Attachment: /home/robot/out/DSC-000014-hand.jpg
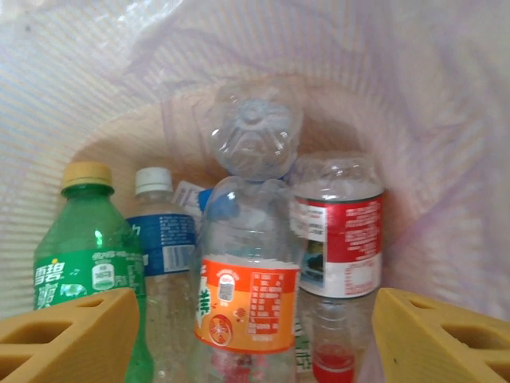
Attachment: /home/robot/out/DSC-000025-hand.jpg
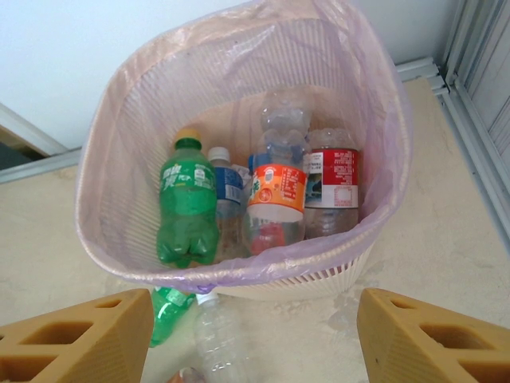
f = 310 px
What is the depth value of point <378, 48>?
22.2 cm
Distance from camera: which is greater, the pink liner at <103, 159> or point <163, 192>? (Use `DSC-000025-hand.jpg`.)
point <163, 192>
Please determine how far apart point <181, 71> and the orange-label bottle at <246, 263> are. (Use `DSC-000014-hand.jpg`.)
11.6 cm
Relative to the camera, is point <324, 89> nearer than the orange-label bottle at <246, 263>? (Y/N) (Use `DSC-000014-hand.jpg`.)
N
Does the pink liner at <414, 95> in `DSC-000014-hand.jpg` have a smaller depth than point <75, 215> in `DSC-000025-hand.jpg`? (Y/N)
Y
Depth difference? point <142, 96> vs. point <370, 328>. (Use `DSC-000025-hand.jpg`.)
24.5 cm
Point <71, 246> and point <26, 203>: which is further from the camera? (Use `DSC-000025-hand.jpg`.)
point <26, 203>
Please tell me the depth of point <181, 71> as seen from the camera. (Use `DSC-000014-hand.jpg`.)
18.3 cm
